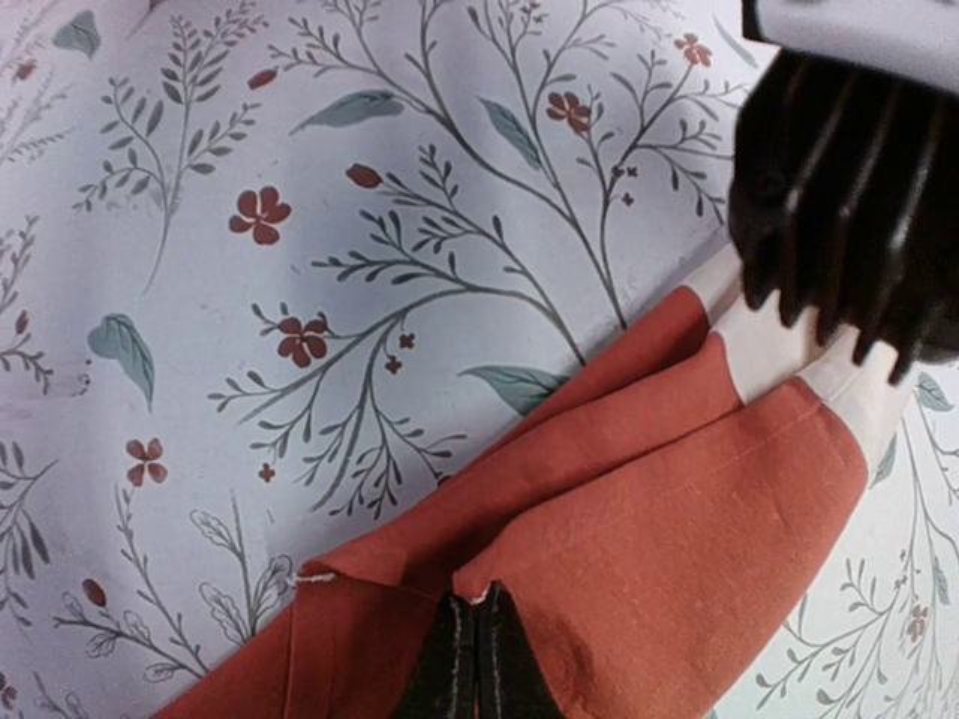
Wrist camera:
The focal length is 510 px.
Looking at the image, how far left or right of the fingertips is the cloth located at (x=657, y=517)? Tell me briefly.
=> Close to 4.1 cm right.
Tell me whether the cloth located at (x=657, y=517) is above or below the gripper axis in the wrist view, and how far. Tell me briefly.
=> Estimate: 0.8 cm up.
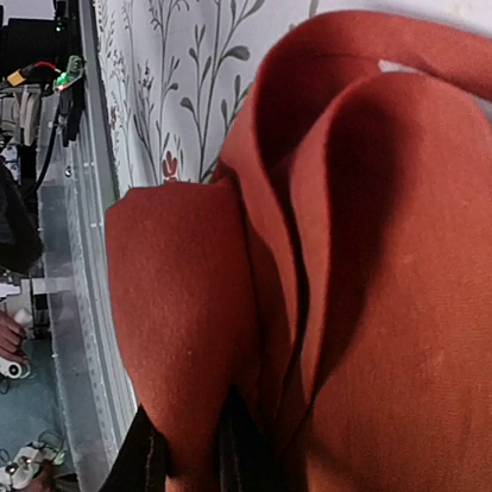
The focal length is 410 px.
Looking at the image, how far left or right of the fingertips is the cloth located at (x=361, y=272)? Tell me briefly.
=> Close to 2.9 cm right.
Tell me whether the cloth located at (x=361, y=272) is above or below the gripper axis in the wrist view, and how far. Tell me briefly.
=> Estimate: 4.8 cm up.
